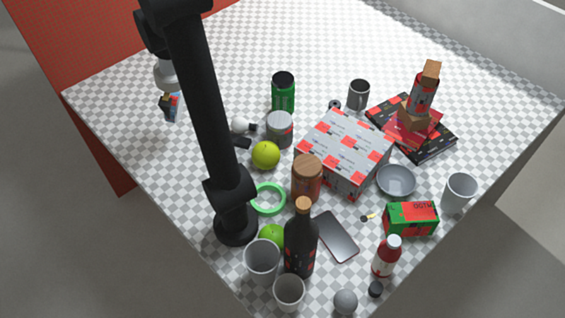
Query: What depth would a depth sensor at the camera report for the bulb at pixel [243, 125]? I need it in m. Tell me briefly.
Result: About 1.27 m.
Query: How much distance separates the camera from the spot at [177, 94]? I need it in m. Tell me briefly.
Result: That's 1.12 m.
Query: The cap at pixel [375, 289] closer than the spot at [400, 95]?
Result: yes
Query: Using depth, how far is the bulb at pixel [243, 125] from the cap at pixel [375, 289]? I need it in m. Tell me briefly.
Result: Somewhere around 0.59 m.
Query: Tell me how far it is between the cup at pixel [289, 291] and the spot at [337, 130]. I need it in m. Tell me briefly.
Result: Around 0.46 m.
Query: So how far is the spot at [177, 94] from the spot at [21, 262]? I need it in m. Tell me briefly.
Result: About 1.18 m apart.
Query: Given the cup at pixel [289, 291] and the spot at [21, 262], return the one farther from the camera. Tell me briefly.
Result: The spot at [21, 262].
